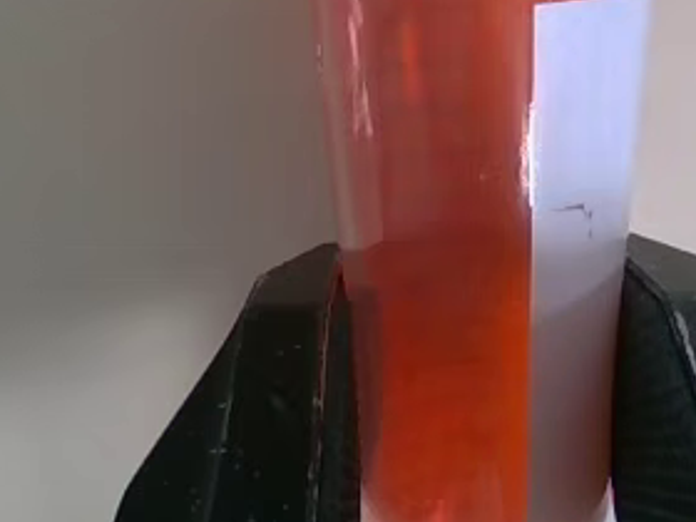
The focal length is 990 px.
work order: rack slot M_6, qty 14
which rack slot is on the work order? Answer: M_6
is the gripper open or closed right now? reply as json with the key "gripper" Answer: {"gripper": "closed"}
Find the real distance, not the image one, between the point at (x=85, y=264) and the red-filled test tube at (x=458, y=304). Use cm. Number only. Answer: 4.8
Find the depth of the red-filled test tube at (x=458, y=304). Use cm. Number only. Answer: 8.3
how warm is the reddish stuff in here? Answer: can't tell from a photo
In this picture, how far from the camera is the point at (x=85, y=264)? Use cm. Number only. Answer: 11.2
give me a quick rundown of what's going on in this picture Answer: a shiny, see-through cylinder that looks red and orange is held upright between two black gripper fingers. it has a white strip down its right side with a small dark mark on it. the background is a plain, blurry grey.
